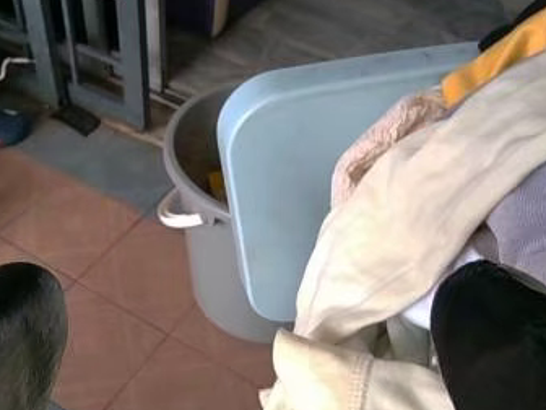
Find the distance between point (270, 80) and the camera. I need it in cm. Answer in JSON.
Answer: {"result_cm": 40.3}
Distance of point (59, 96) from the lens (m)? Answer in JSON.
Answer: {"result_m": 1.319}
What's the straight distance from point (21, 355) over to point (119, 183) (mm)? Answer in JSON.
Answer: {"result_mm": 1167}
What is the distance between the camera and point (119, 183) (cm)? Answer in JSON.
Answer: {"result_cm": 121.8}
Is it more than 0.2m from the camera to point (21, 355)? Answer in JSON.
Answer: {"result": false}
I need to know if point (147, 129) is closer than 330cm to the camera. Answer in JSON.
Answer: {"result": true}
